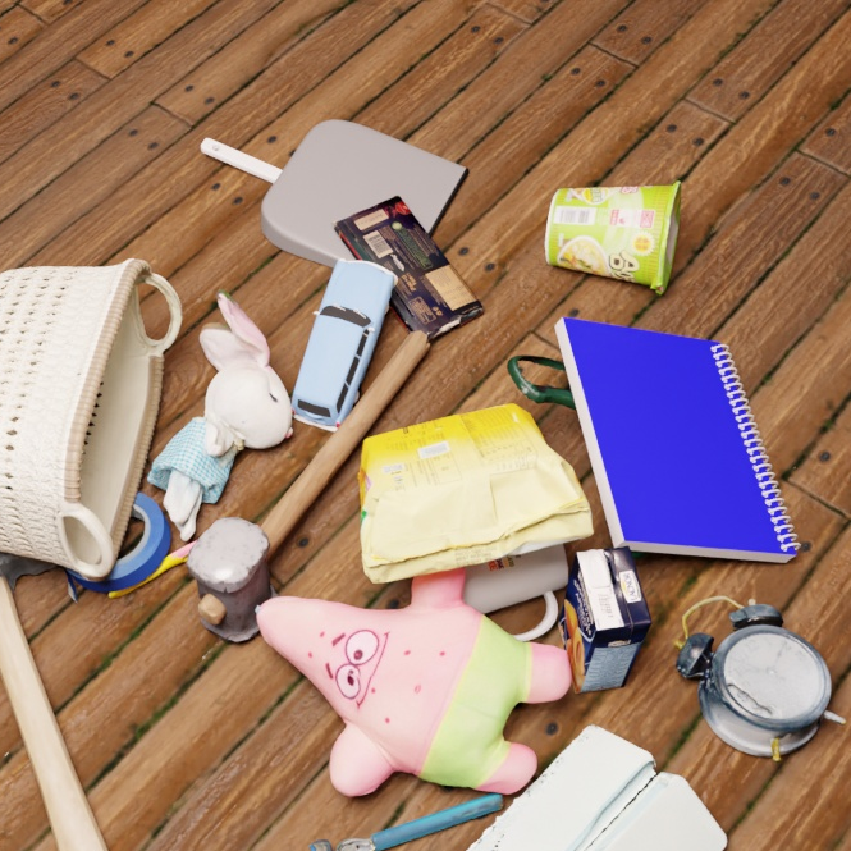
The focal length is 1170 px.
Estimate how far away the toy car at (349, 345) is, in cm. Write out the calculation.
Opposite edges: (368, 261), (313, 426)
Actual span ~ 15.2 cm
Span in the image = sqrt((368 - 313)**2 + (426 - 261)**2) = 174 px
Distance from the camera = focal length * actual span / span in the image = 1170 * 15.2 / 174 = 102.2 cm
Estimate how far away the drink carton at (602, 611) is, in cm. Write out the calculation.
Opposite edges: (589, 549), (620, 686)
Actual span ~ 10.2 cm
Span in the image = sqrt((620 - 589)**2 + (686 - 549)**2) = 140 px
Distance from the camera = focal length * actual span / span in the image = 1170 * 10.2 / 140 = 85.2 cm
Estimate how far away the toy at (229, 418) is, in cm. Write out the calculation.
Opposite edges: (260, 330), (182, 540)
Actual span ~ 19.0 cm
Span in the image = sqrt((260 - 182)**2 + (540 - 330)**2) = 224 px
Distance from the camera = focal length * actual span / span in the image = 1170 * 19.0 / 224 = 99.2 cm
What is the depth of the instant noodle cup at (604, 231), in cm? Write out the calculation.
Opposite edges: (545, 235), (677, 235)
Actual span ~ 12.0 cm
Span in the image = 677 - 545 = 132 px
Distance from the camera = focal length * actual span / span in the image = 1170 * 12.0 / 132 = 106.4 cm
